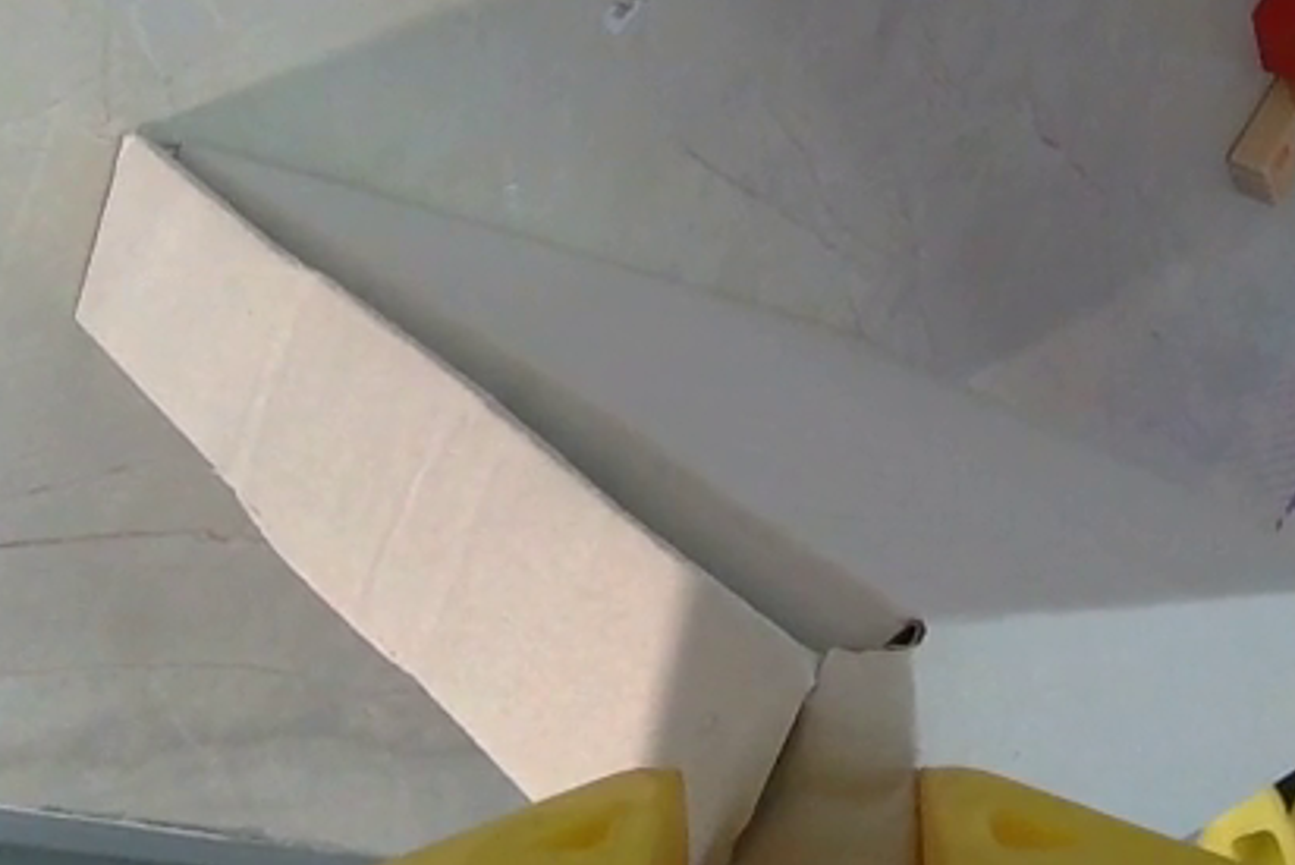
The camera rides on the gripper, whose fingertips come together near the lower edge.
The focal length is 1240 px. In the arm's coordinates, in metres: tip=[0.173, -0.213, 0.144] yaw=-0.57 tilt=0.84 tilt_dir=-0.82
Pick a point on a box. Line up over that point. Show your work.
Box: pixel (740, 520)
Where the gripper would land: (703, 759)
Error right in the image ≈ 0.016 m
Error up in the image ≈ 0.007 m
Image right, in the arm's axes = (cos(yaw), sin(yaw)) = (cos(-0.57), sin(-0.57)) = (0.842, -0.540)
Image up, in the arm's axes = (-sin(yaw), cos(yaw)) = (0.540, 0.842)
Move = error right · image right + error up · image up = 0.016 · (0.842, -0.540) + 0.007 · (0.540, 0.842) = (0.017, -0.003) m
Target = tip + move = (0.173, -0.213) + (0.017, -0.003) = (0.190, -0.216) m
Length of the move = √(0.017² + (-0.003)²) = 0.017 m
Lined up before moving (within 0.02 m)? 0.017 < 0.02, so yes
